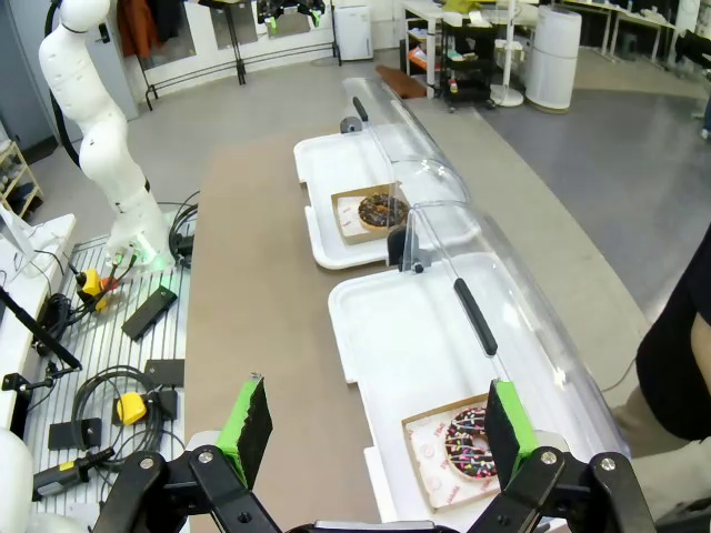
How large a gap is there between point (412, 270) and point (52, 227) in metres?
1.172

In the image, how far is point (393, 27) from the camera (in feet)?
12.218

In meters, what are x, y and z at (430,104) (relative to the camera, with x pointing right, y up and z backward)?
(0.592, 1.352, -2.977)

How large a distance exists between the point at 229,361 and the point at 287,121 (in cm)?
272.2

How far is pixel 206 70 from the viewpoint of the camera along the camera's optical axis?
12.409 feet

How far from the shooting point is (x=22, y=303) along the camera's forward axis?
0.832 m

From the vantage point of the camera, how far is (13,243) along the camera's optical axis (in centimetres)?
76.6

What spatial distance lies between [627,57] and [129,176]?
5.951 m

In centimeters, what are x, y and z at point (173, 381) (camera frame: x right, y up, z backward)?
(-36.2, -21.1, -72.9)

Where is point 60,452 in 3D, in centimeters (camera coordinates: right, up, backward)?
(-61.6, -37.0, -62.2)

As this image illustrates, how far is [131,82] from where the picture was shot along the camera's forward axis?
354.2cm

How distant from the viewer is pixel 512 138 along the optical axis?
8.593 feet

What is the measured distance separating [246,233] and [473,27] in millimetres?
2525

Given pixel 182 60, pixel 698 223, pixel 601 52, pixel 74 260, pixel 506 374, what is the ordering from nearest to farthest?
pixel 506 374, pixel 74 260, pixel 698 223, pixel 182 60, pixel 601 52

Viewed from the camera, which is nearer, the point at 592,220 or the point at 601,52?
the point at 592,220

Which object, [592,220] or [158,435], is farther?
[592,220]

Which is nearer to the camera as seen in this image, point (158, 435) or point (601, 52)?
point (158, 435)

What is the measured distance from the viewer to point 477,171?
7.622 feet

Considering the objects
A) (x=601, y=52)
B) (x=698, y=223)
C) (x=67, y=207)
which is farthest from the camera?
(x=601, y=52)

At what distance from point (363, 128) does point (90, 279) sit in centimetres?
79.0

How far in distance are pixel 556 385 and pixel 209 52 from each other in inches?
173.67

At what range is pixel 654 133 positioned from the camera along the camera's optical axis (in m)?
2.724

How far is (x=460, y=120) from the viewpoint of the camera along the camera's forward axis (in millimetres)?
2792
